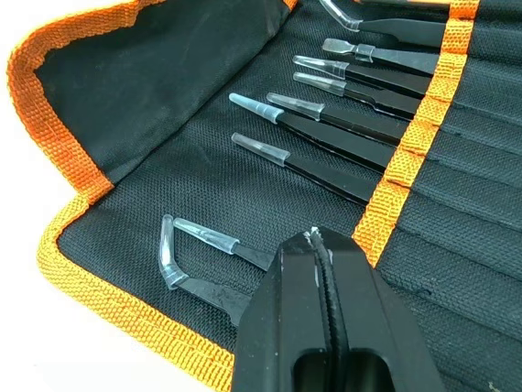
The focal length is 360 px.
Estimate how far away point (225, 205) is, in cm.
12.0
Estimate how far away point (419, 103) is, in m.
0.131
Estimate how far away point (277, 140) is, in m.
0.135
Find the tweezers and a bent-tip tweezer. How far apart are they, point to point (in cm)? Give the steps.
Tweezers: at (404, 82), depth: about 13.9 cm
Bent-tip tweezer: at (418, 32), depth: about 14.6 cm
Offset across the image: about 2.5 cm
Depth offset = 14.6 - 13.9 = 0.7 cm
Straight-line distance = sqrt(offset across the image^2 + depth offset^2) = sqrt(2.5^2 + 0.7^2) = 2.6 cm
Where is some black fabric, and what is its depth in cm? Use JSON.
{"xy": [475, 258], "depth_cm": 9.7}
